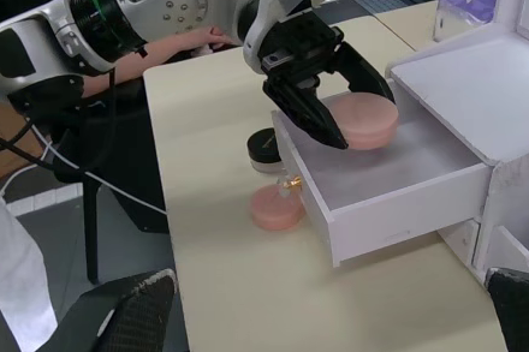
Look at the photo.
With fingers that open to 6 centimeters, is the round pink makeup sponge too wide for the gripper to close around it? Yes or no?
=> no
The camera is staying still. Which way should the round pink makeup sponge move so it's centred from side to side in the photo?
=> left
